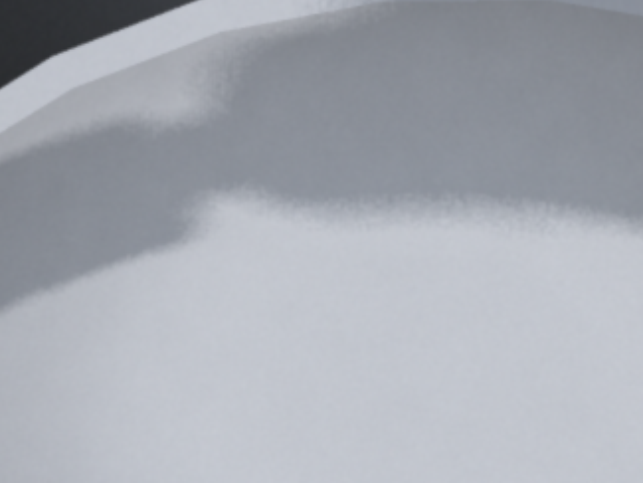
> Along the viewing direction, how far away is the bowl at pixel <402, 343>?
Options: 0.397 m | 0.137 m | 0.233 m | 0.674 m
0.137 m
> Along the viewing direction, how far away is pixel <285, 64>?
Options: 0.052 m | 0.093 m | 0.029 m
0.093 m
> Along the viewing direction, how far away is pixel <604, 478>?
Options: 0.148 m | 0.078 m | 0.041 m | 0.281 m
0.148 m
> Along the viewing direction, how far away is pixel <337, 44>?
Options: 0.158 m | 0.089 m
0.089 m
